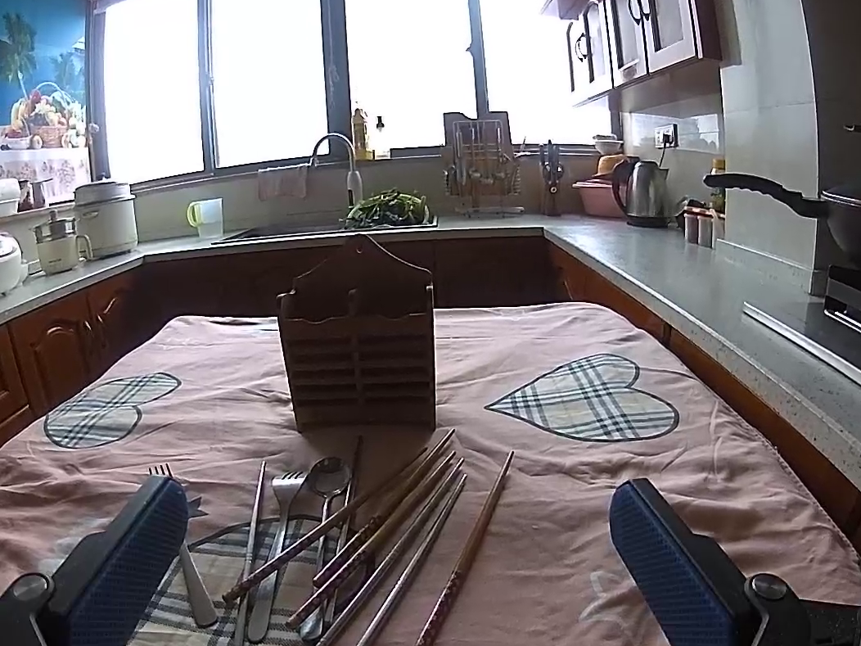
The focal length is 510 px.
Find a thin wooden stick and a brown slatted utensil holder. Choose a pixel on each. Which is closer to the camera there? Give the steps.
Thin wooden stick: at (452, 479), depth ~ 39.3 cm
Brown slatted utensil holder: at (352, 320), depth ~ 45.9 cm
Depths: 39.3 < 45.9
Closer to the camera: thin wooden stick
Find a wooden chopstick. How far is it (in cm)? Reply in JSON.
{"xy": [429, 634], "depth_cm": 24.8}
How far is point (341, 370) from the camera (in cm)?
47.7
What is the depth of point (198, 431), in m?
0.489
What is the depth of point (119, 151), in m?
2.293
